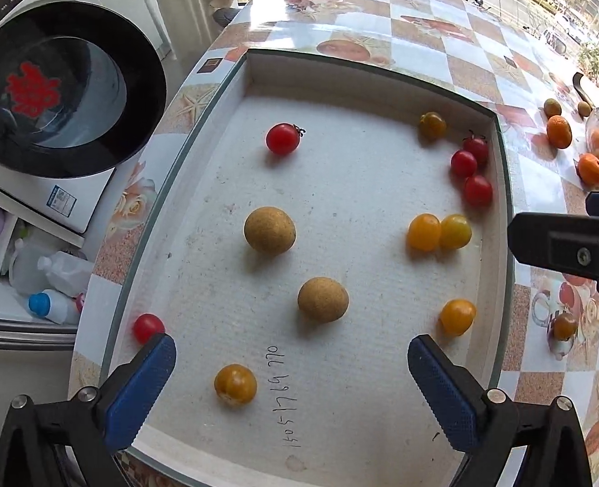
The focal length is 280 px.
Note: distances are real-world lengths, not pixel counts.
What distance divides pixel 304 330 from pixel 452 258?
4.18 inches

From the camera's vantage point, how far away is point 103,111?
1.641ft

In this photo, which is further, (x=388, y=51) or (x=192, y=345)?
(x=388, y=51)

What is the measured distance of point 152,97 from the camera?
0.441 metres

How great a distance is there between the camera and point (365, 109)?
201mm

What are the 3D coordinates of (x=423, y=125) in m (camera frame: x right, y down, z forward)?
(0.095, -0.090, 0.185)

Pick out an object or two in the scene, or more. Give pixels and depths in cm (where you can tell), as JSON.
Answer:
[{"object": "brownish tomato", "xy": [432, 127], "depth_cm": 18.2}, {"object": "shallow white box tray", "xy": [504, 198], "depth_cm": 14.7}, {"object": "washing machine", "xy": [61, 89]}, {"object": "yellow tomato", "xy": [236, 383], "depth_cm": 12.6}]

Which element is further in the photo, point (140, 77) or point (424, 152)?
point (140, 77)

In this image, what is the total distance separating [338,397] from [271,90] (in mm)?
232

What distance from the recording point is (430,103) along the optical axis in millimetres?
185

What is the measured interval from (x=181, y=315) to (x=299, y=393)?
8.4 cm

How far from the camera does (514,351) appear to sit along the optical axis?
147mm

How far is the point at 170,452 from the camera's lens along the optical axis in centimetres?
12.1

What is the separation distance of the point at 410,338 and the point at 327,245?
2.96 inches

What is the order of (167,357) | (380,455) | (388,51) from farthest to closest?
(388,51) → (380,455) → (167,357)

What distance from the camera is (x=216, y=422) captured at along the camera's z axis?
136 mm

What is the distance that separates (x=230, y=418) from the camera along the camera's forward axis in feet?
0.448

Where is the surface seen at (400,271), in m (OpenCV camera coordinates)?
(0.061, 0.017, 0.162)
